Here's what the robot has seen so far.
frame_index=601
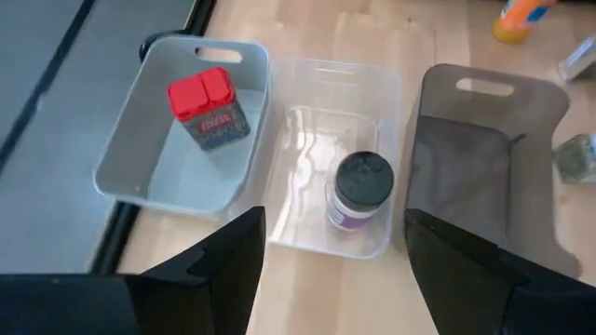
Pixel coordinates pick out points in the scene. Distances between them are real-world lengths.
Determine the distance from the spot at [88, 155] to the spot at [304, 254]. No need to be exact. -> 133cm
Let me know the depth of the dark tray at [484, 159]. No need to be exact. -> 35cm
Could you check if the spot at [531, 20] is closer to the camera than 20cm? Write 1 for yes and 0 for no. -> 0
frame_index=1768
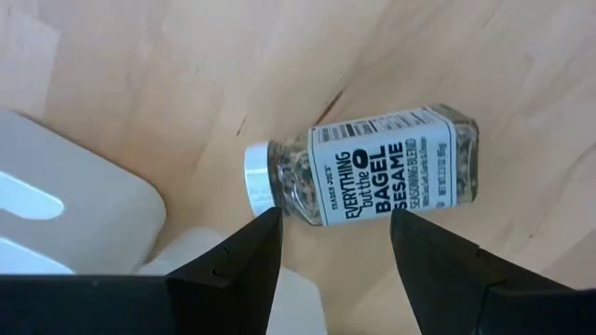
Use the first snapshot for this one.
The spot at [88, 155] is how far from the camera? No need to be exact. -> 128cm
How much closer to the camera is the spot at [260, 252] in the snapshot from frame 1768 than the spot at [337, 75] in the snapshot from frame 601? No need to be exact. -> 26cm
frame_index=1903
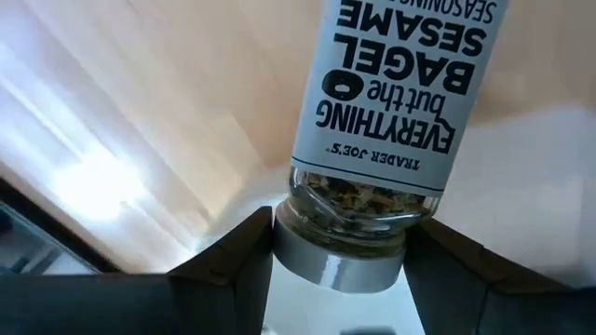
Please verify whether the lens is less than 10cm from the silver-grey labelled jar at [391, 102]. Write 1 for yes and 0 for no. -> 1
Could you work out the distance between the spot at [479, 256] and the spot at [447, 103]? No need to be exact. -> 4cm
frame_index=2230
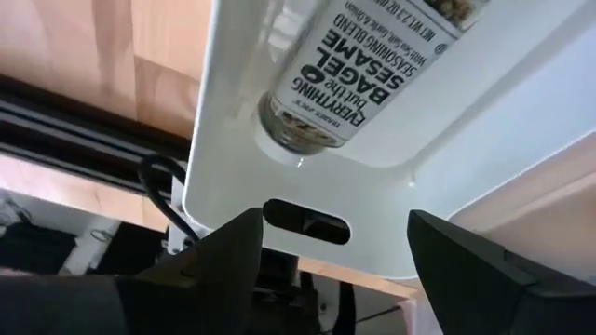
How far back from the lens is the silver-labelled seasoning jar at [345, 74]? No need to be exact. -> 12cm
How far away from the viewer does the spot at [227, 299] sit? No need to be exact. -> 7cm
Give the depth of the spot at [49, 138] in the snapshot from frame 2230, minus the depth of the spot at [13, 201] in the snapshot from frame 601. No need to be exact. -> -97cm
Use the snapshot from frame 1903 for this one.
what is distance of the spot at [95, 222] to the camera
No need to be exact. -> 38cm
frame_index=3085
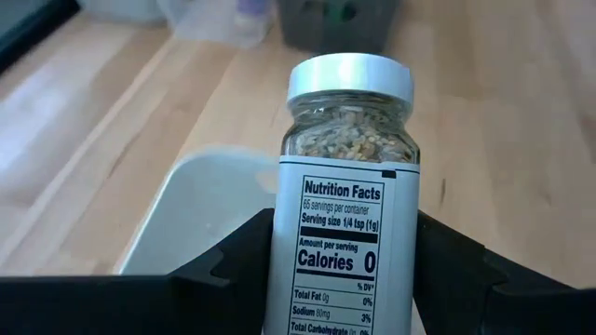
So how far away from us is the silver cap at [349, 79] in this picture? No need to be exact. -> 9cm
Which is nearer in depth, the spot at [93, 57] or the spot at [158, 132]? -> the spot at [158, 132]
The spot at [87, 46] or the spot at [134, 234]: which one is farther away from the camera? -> the spot at [87, 46]
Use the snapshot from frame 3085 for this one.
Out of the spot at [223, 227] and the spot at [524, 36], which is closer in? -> the spot at [223, 227]
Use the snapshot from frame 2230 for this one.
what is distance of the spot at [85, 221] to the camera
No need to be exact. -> 289cm
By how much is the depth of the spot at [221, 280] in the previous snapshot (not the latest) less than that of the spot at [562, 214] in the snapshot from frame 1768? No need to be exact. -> 12cm
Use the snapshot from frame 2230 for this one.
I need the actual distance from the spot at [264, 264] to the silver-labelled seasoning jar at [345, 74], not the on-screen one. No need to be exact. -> 14cm
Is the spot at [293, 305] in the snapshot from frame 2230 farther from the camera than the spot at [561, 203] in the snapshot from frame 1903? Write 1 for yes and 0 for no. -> 0
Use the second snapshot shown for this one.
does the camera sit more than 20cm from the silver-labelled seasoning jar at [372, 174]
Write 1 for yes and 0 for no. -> 0
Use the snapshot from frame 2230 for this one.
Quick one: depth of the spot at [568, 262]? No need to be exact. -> 21cm
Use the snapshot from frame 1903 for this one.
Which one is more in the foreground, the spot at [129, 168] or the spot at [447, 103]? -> the spot at [447, 103]
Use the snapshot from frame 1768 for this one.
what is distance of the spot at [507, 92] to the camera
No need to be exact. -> 16cm
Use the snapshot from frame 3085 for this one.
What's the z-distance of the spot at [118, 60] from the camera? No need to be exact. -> 36cm
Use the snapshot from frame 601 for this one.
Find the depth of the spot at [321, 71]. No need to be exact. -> 33cm
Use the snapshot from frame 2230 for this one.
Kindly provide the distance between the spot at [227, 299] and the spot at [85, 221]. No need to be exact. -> 352cm
